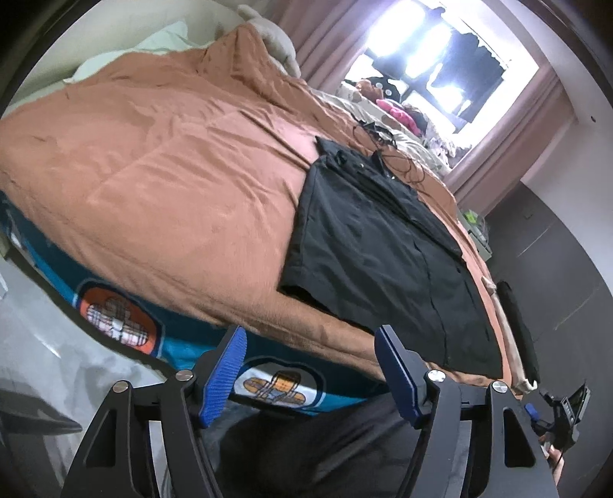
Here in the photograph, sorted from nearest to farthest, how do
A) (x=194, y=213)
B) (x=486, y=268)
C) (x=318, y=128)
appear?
(x=194, y=213), (x=318, y=128), (x=486, y=268)

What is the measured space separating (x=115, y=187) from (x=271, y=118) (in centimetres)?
54.0

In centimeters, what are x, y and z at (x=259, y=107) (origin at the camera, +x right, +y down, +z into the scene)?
(-14.8, -49.2, 60.7)

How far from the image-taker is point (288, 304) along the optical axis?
0.711 feet

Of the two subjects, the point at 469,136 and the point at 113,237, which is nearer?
the point at 113,237

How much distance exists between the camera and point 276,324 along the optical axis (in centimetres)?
21.1

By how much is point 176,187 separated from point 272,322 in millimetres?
181

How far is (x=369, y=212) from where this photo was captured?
17.62 inches

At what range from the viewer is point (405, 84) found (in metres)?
1.851

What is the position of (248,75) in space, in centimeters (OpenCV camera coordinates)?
(-21.3, -70.0, 64.2)

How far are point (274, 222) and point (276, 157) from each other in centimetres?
19.6

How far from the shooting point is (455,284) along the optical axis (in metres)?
0.484

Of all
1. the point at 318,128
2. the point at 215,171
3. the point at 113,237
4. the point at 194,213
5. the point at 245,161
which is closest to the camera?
the point at 113,237

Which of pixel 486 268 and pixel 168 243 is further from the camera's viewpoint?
pixel 486 268

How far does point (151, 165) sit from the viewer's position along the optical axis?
22.5 cm

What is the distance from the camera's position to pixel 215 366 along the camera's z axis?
7.4cm

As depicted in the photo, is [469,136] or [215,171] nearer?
[215,171]

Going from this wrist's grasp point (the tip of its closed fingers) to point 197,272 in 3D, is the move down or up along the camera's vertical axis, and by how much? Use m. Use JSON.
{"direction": "up", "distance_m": 0.029}

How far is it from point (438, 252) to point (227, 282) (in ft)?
1.764

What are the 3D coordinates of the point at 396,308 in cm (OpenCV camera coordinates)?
(11.6, 5.5, 28.7)

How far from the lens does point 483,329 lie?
433 mm

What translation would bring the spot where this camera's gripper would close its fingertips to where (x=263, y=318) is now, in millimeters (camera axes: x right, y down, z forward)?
(-38, 12, 75)

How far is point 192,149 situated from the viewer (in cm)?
28.7

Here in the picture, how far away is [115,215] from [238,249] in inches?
5.18

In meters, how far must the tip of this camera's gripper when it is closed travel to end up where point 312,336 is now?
0.101

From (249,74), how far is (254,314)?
881 mm

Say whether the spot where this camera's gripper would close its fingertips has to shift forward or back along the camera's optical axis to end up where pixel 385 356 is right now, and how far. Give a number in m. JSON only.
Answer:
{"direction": "back", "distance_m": 0.043}
